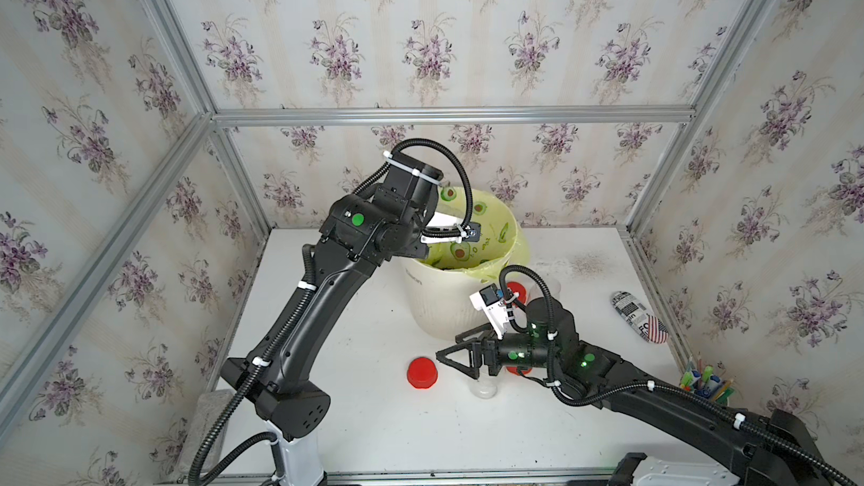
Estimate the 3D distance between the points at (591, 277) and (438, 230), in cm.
69.0
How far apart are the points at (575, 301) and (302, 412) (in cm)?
82.2
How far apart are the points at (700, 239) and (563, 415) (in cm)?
58.2
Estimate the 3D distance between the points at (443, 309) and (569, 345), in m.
0.327
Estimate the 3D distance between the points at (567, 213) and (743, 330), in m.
0.559
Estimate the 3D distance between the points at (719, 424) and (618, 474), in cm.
28.2
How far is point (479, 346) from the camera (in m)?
0.624
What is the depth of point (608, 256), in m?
1.173
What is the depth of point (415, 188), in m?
0.503
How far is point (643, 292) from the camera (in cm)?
108.9
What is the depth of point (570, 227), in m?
1.286
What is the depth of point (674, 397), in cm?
49.9
